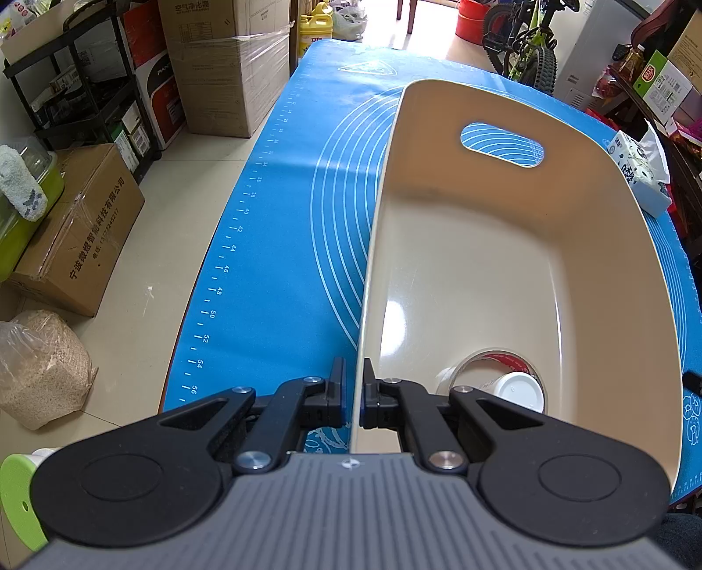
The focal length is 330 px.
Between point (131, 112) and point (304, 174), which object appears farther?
point (131, 112)

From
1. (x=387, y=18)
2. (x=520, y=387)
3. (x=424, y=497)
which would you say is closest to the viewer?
(x=424, y=497)

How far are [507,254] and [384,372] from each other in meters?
0.163

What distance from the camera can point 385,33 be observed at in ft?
4.904

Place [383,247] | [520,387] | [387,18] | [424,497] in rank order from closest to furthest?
[424,497] → [520,387] → [383,247] → [387,18]

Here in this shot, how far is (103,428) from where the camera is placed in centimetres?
55.0

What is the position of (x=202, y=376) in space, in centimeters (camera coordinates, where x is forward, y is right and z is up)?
(20.9, -10.5, -6.4)

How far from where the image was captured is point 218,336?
0.223 metres

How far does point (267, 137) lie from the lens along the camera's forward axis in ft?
1.047

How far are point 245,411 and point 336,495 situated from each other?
1.51 inches

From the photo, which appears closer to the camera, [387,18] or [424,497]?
[424,497]

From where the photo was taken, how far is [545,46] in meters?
0.680

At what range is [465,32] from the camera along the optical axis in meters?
1.585

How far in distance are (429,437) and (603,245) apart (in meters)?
0.258

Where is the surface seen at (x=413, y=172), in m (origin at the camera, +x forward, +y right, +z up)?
(0.278, 0.055, 0.102)

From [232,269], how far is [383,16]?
2310 millimetres

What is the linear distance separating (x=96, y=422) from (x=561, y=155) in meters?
0.961

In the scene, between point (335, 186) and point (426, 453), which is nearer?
point (426, 453)

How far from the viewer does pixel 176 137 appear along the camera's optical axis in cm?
93.4

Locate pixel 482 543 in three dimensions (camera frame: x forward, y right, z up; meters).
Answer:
(0.036, 0.020, -0.040)

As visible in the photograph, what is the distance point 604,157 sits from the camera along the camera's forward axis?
0.671 ft

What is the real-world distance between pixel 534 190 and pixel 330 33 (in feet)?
4.330

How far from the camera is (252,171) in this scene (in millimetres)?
295
